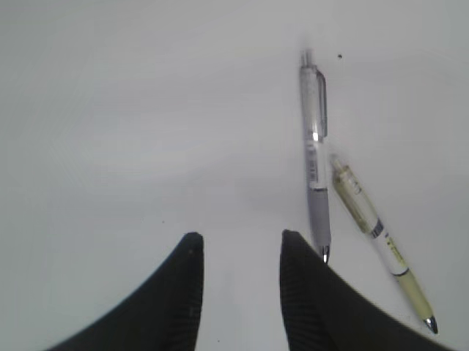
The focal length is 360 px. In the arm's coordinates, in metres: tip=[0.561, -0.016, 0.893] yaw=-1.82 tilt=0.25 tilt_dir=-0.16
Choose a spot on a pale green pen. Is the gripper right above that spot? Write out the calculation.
Pale green pen: at (381, 246)
Where the gripper would land: (243, 187)
Offset right in the image ≈ 0.095 m
Offset up in the image ≈ -0.039 m
Image right, in the arm's axes = (cos(yaw), sin(yaw)) = (cos(-1.82), sin(-1.82)) = (-0.247, -0.969)
Image up, in the arm's axes = (-sin(yaw), cos(yaw)) = (0.969, -0.247)
Move = offset right × image right + offset up × image up = 0.095 × (-0.247, -0.969) + (-0.039) × (0.969, -0.247) = (-0.061, -0.082) m
Target = tip + move = (0.561, -0.016) + (-0.061, -0.082) = (0.500, -0.098) m
Distance to move = √((-0.061)² + (-0.082)²) = 0.102 m
Lined up (within 0.02 m)? 0.102 ≥ 0.02, so no
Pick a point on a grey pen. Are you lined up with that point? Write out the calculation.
Grey pen: at (316, 169)
Where the gripper would land: (243, 187)
Offset right in the image ≈ 0.049 m
Offset up in the image ≈ 0.014 m
Image right, in the arm's axes = (cos(yaw), sin(yaw)) = (cos(-1.82), sin(-1.82)) = (-0.247, -0.969)
Image up, in the arm's axes = (-sin(yaw), cos(yaw)) = (0.969, -0.247)
Move = offset right × image right + offset up × image up = 0.049 × (-0.247, -0.969) + 0.014 × (0.969, -0.247) = (0.001, -0.051) m
Target = tip + move = (0.561, -0.016) + (0.001, -0.051) = (0.562, -0.067) m
Distance to move = √(0.001² + (-0.051)²) = 0.051 m
Lined up (within 0.02 m)? 0.051 ≥ 0.02, so no
